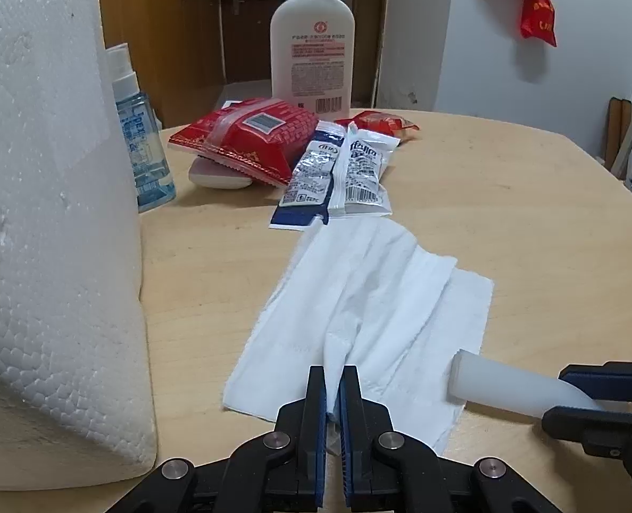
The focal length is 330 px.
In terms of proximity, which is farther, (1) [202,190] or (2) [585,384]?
(1) [202,190]

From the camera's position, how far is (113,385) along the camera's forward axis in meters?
0.085

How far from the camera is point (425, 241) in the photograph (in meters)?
0.200

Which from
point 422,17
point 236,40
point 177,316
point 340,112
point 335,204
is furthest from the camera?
point 236,40

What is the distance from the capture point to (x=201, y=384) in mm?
130

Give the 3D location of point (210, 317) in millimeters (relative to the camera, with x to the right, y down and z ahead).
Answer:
(-53, 30, 158)

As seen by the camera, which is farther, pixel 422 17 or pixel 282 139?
pixel 422 17

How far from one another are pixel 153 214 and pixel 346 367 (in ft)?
0.612

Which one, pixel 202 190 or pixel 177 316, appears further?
pixel 202 190

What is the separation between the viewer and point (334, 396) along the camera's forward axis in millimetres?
110

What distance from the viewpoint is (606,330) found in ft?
0.476

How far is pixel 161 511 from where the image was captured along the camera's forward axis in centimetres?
4.7

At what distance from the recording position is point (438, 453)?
106 millimetres

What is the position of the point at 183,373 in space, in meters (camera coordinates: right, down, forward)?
(-0.061, 0.052, 0.134)

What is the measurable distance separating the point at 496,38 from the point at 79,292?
1.750 meters

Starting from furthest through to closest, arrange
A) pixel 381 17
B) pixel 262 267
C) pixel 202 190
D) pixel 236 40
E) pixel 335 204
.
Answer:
1. pixel 236 40
2. pixel 381 17
3. pixel 202 190
4. pixel 335 204
5. pixel 262 267

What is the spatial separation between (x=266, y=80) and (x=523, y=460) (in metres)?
4.095

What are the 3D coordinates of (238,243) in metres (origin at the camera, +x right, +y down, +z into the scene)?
(-0.048, -0.008, 0.198)

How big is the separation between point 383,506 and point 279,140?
0.208 metres

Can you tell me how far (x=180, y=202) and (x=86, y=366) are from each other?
0.183 metres

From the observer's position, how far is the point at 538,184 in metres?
0.274

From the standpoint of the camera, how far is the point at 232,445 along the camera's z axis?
0.111 metres

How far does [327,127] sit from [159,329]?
0.204 metres
